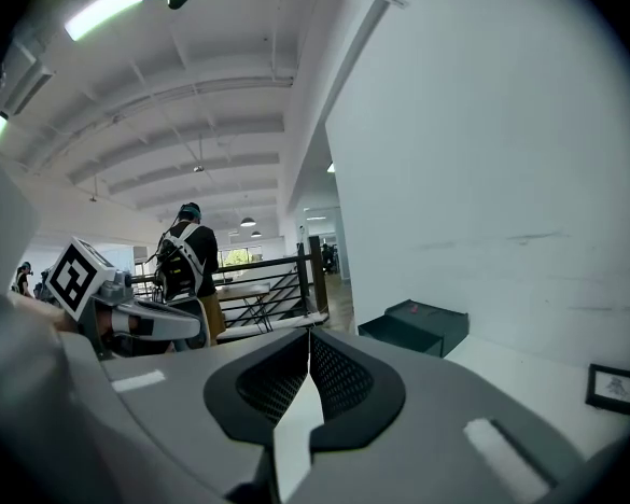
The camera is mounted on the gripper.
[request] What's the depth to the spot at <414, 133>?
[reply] about 453 mm
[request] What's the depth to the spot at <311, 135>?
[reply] about 1333 mm
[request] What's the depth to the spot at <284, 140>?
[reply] about 2723 mm
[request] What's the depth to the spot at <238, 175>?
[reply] about 3767 mm
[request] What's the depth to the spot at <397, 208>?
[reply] about 623 mm
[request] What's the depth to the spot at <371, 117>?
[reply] about 642 mm
